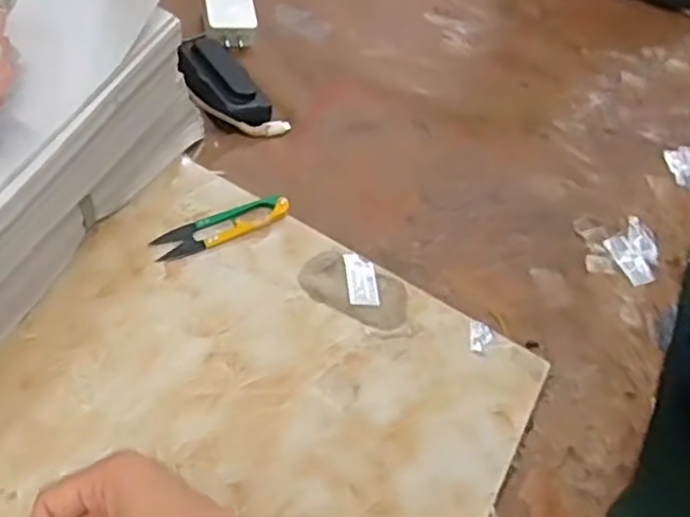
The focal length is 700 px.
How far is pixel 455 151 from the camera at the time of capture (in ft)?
1.98

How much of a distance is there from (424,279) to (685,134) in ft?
1.00

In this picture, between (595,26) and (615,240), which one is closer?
(615,240)

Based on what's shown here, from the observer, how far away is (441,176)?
1.913 feet

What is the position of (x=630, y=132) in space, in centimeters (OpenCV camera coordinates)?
(24.5, -11.3, 67.0)

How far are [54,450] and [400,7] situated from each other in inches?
21.05

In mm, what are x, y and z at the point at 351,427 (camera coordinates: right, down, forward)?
(1, 103, 444)

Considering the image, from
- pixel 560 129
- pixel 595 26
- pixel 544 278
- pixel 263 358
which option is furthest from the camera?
pixel 595 26

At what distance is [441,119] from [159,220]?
0.27 m

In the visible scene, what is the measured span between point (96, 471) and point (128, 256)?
186mm

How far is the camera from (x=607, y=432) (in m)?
0.49

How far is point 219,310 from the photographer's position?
465mm

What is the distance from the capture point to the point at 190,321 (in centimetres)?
45.7

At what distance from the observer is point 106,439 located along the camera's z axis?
1.319 ft

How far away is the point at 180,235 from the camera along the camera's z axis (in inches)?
19.06

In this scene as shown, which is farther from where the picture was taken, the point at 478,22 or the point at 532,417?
the point at 478,22

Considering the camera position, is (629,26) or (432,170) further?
(629,26)

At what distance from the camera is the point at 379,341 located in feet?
1.57

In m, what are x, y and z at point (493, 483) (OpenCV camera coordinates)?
(0.084, 0.133, 0.451)

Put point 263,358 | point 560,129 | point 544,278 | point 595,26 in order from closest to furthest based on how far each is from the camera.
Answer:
1. point 263,358
2. point 544,278
3. point 560,129
4. point 595,26

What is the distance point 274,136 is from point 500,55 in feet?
0.84

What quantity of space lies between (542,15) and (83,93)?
20.16 inches

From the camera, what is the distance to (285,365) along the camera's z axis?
45.6cm
